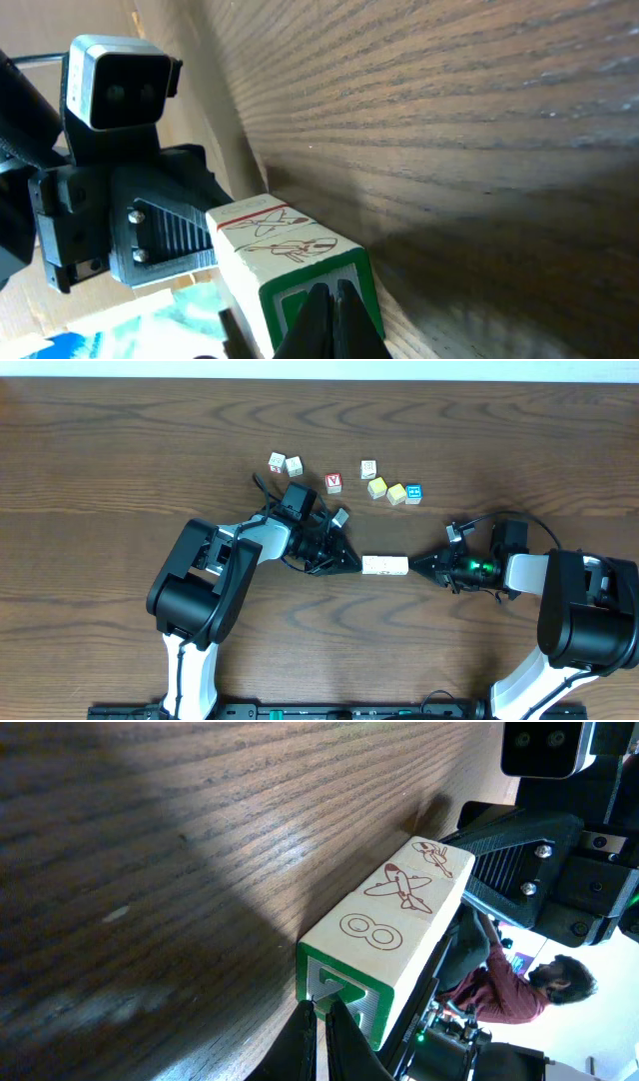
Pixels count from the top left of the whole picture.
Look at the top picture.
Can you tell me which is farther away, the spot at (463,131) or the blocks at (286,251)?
the blocks at (286,251)

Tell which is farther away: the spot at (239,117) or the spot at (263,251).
the spot at (239,117)

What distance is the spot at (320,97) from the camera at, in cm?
10.1 cm

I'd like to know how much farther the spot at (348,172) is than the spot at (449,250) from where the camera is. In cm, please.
2.9 cm

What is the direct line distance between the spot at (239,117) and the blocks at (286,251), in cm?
10.3 cm

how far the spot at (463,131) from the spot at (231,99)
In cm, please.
15.9 cm

